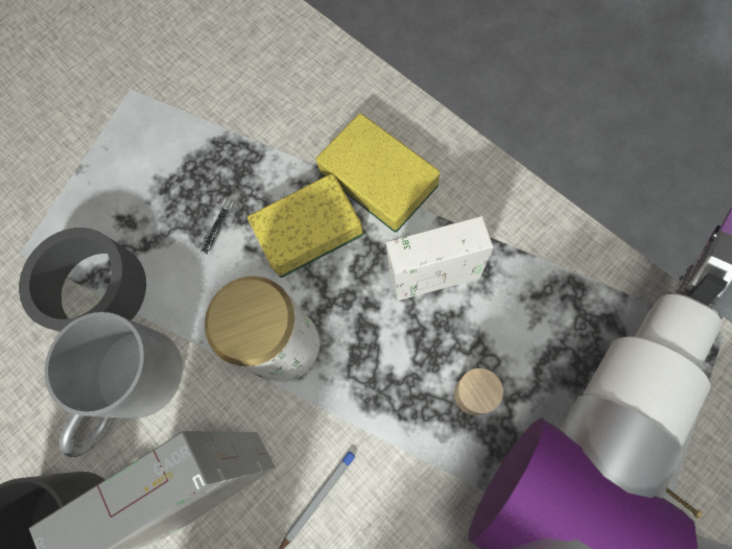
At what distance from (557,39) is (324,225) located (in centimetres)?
119.0

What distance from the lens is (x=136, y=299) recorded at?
522mm

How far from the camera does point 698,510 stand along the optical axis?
44.8cm

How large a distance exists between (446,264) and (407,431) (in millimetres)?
152

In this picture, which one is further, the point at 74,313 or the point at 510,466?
the point at 74,313

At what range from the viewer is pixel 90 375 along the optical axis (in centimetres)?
50.2

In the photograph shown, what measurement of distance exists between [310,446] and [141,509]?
0.608 ft

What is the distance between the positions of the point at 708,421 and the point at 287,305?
36.2 cm

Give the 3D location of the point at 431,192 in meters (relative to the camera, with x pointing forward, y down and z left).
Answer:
(0.539, -0.079, -0.064)

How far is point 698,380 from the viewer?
0.341 m

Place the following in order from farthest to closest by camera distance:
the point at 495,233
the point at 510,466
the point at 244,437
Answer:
the point at 495,233, the point at 244,437, the point at 510,466

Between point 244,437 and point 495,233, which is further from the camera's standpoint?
point 495,233

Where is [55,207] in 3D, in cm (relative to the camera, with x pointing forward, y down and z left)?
(57.1, -7.0, 32.0)

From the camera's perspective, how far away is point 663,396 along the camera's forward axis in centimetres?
33.4

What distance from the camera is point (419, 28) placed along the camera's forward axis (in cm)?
145.6

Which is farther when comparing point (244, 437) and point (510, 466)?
point (244, 437)

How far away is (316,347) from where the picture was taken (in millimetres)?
494

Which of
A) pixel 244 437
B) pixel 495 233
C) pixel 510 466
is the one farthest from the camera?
pixel 495 233

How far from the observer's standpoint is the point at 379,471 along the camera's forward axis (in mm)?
478

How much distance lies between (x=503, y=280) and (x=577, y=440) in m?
0.202

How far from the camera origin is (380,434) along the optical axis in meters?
0.486

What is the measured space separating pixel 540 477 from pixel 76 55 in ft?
2.093

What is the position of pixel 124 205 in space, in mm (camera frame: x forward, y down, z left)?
(566, -71, 246)
